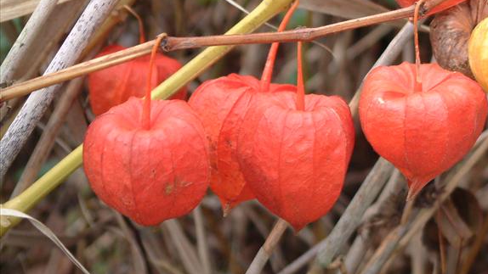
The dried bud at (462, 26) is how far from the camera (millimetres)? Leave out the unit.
518

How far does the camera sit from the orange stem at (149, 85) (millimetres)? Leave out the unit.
448

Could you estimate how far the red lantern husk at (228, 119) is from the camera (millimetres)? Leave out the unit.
477

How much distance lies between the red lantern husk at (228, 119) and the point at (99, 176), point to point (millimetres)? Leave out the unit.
53

